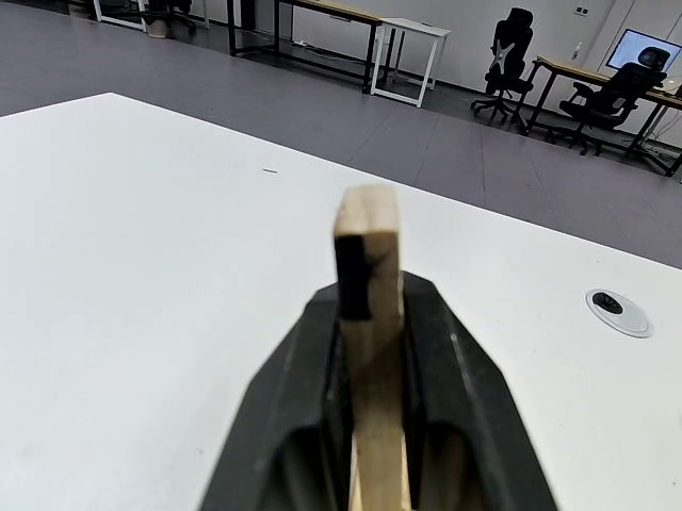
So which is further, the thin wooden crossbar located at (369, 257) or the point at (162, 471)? It would be the point at (162, 471).
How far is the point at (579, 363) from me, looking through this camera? I'd say 27.0 centimeters.
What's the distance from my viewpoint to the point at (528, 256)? Maybe 38.7 centimeters.
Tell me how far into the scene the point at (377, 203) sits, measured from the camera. Somewhere near 6.9 centimeters.
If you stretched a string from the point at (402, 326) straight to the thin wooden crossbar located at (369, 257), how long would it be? Just about 1.6 centimeters.
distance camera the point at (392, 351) Estimated at 6.7 centimeters.
